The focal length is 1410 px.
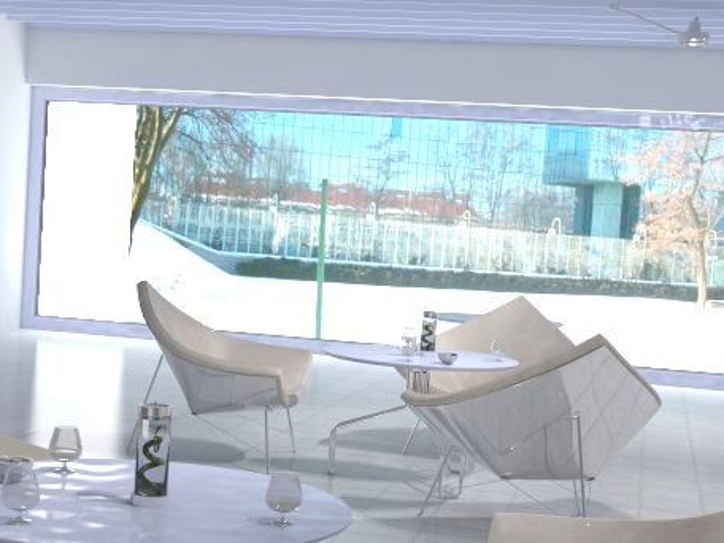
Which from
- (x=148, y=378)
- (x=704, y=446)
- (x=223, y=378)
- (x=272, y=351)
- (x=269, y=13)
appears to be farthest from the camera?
(x=269, y=13)

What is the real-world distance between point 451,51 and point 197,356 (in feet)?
18.1

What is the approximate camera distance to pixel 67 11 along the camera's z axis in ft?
34.4

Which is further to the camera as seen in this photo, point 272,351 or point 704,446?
point 704,446

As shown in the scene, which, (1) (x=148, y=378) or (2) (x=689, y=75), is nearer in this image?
(1) (x=148, y=378)

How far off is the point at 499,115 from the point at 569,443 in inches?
241

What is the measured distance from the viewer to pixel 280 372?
5675 mm

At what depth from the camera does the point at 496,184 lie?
12.4 metres

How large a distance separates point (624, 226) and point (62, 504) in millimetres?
10086

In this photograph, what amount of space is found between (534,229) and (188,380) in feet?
22.8

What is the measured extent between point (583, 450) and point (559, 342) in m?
1.96

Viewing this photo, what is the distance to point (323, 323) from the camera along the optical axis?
41.8ft

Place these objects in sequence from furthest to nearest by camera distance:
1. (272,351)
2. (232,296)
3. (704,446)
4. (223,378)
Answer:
(232,296)
(704,446)
(272,351)
(223,378)

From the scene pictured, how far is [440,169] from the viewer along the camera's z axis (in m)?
12.5

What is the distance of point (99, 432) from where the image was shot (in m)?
6.59

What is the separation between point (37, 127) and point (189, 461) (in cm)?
615

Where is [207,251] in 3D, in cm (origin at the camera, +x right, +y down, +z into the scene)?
(-143, -18, 1294)

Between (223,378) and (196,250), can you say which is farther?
(196,250)

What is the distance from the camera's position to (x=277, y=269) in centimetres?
1281

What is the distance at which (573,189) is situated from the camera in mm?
12268

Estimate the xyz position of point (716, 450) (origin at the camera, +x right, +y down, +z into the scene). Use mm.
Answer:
(1855, 938, 7454)

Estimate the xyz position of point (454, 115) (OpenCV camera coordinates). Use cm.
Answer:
(70, -118, 1081)

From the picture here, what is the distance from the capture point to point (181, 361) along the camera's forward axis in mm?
5746
